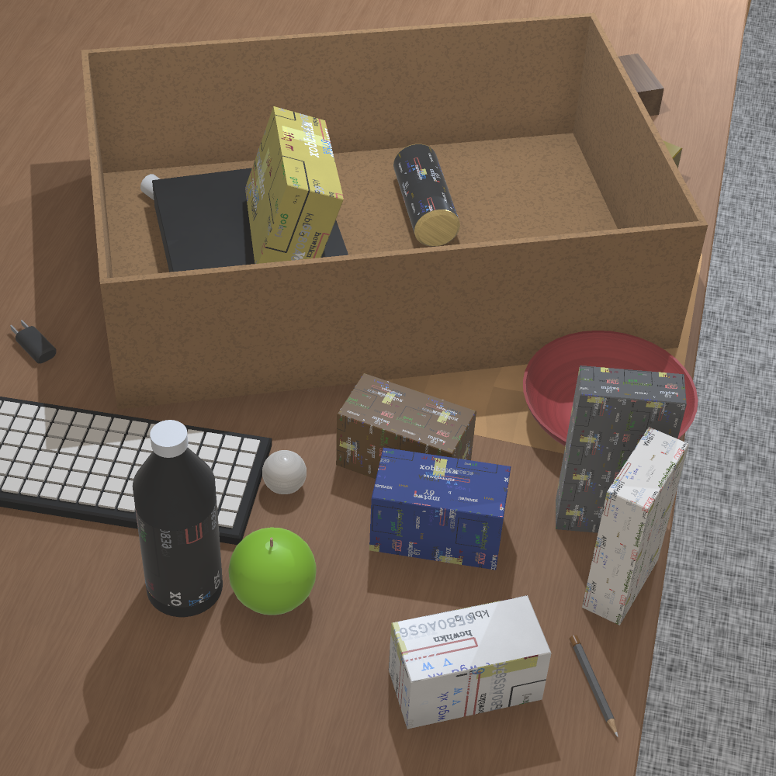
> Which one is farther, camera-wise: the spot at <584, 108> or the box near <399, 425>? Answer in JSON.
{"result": "spot at <584, 108>"}
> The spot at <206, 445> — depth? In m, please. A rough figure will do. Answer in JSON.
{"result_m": 1.4}
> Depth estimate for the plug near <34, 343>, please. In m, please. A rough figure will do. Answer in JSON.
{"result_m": 1.5}
